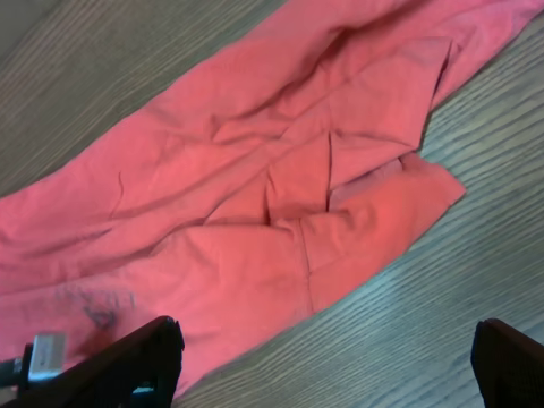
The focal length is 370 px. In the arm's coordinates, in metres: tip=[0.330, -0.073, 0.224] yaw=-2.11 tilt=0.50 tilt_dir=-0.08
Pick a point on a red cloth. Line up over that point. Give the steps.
Red cloth: at (255, 192)
Going straight down, the gripper lands at: (389, 248)
Error right in the image ≈ -0.124 m
Error up in the image ≈ 0.049 m
Image right, in the arm's axes = (cos(yaw), sin(yaw)) = (cos(-2.11), sin(-2.11)) = (-0.513, -0.858)
Image up, in the arm's axes = (-sin(yaw), cos(yaw)) = (0.858, -0.513)
Move = error right · image right + error up · image up = -0.124 · (-0.513, -0.858) + 0.049 · (0.858, -0.513) = (0.106, 0.081) m
Goal = tip + move = (0.330, -0.073) + (0.106, 0.081) = (0.436, 0.008) m
Distance to move = √(0.106² + 0.081²) = 0.133 m
Lined up before moving (within 0.02 m)? 0.133 ≥ 0.02, so no
